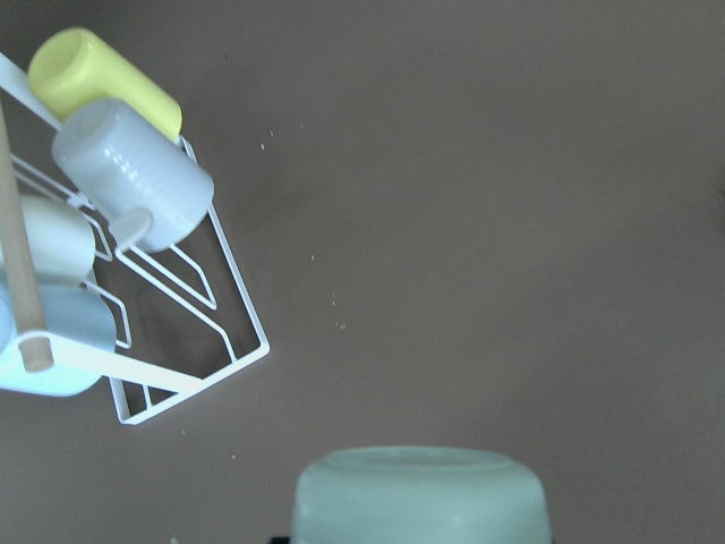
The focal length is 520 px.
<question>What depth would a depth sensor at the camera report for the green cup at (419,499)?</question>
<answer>Approximately 3.8 inches.</answer>
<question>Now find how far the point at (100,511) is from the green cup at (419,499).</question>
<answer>Approximately 15.8 inches.</answer>
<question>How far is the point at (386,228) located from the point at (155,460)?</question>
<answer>Approximately 10.1 inches.</answer>
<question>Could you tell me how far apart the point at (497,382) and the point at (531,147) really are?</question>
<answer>Approximately 7.4 inches.</answer>
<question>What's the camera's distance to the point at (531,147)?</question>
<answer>Approximately 16.4 inches.</answer>
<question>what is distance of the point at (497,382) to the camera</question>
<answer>Approximately 14.5 inches.</answer>
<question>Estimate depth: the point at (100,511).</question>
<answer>Approximately 15.8 inches.</answer>
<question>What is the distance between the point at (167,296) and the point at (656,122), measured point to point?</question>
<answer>Approximately 16.4 inches.</answer>
